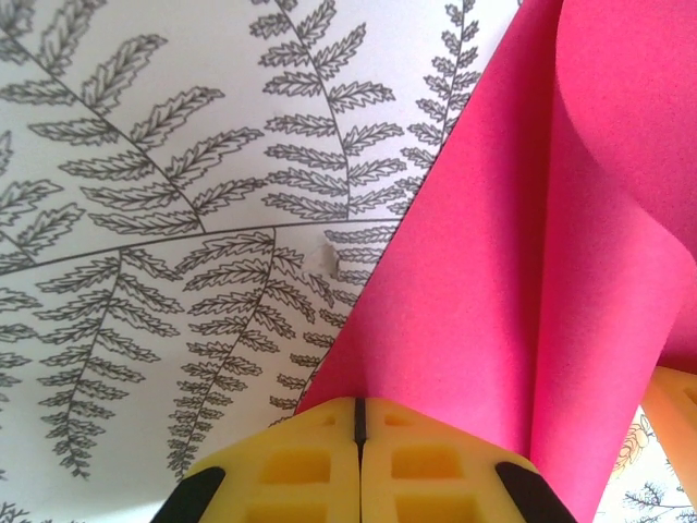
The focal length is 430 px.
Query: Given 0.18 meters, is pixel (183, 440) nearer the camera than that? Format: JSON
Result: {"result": true}
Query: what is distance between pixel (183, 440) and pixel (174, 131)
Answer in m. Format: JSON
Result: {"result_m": 0.058}
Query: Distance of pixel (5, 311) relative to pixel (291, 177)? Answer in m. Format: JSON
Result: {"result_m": 0.048}
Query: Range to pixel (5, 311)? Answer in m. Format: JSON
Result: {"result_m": 0.064}
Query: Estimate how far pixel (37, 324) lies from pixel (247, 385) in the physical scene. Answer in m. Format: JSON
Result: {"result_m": 0.036}
